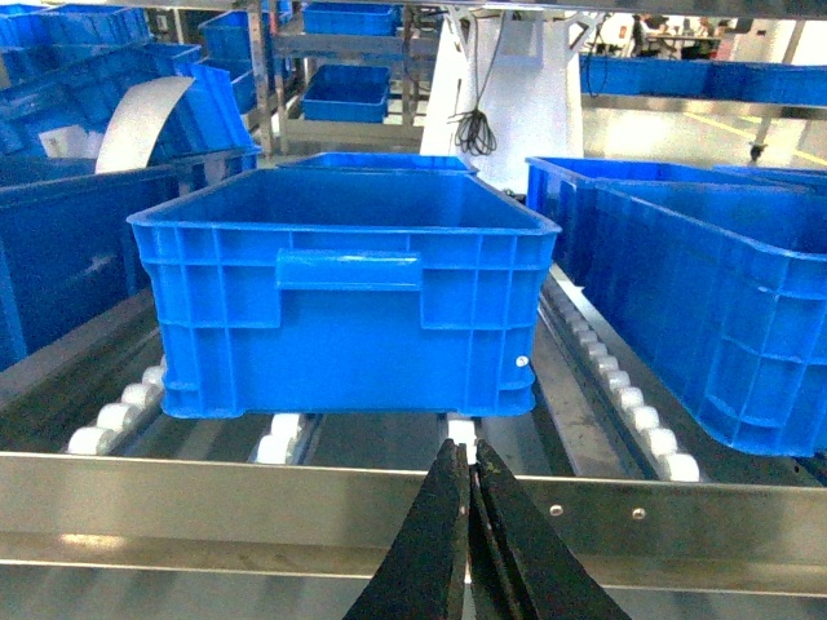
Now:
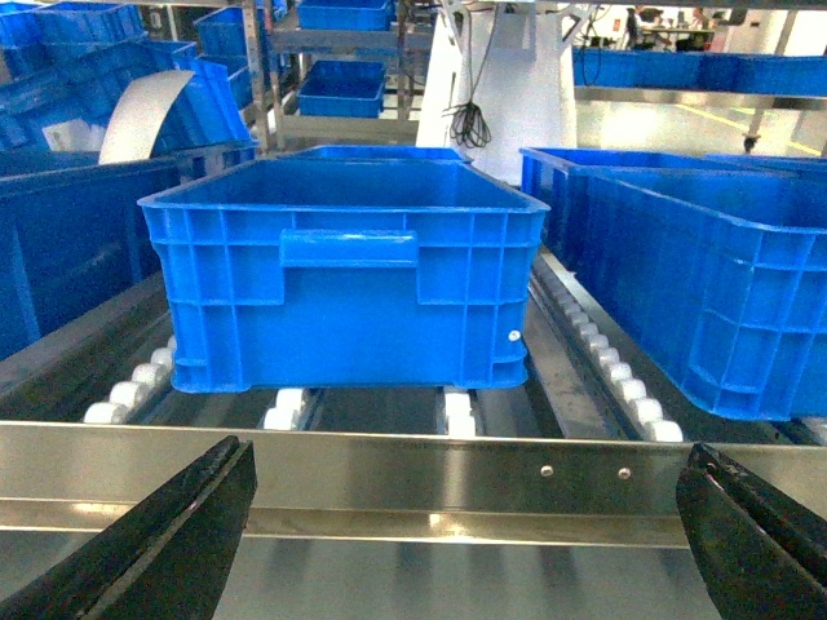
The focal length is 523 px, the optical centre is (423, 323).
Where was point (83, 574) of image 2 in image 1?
on the gripper
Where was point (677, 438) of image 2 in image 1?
[694, 475]
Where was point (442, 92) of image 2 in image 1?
[448, 98]
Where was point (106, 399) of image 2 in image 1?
[93, 423]
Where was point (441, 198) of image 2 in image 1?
[446, 213]
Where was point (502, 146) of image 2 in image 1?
[507, 154]
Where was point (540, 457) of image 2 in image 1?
[549, 496]
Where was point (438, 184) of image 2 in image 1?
[443, 197]
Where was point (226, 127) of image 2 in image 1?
[228, 133]
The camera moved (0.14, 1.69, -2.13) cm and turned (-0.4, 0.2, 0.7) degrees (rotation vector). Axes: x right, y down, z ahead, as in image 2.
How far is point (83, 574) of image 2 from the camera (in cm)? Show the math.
Same point in image 1: it moves with the camera, so can't triangulate
Estimated depth: about 6.7 cm
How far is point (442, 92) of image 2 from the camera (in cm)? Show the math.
Same point in image 1: (448, 98)
Lens distortion: small
With the camera's turn undone = (448, 98) rotated by (0.4, -0.2, -0.7) degrees = (443, 93)
Parallax in x = 443 - 442 = 1 px, too small to triangulate
Estimated depth: about 161.1 cm
